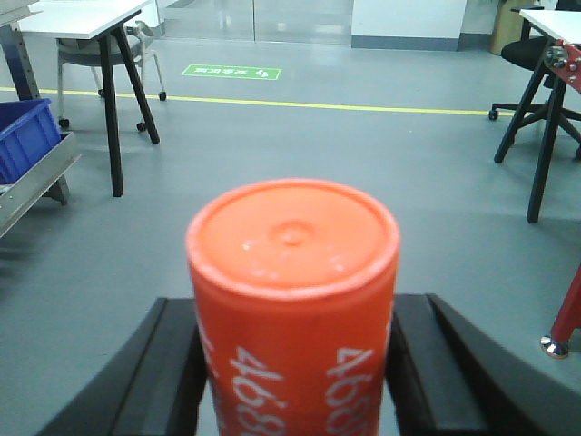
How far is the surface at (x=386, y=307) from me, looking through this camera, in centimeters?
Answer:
8.3 centimeters.
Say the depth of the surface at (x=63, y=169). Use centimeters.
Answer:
170.2 centimeters, roughly.
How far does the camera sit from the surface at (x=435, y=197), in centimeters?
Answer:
I'd estimate 207.5 centimeters.
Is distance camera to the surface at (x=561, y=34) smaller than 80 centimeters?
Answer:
No.
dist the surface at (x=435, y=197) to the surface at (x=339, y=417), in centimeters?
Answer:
roughly 209.6 centimeters
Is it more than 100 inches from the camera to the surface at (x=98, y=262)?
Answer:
No.
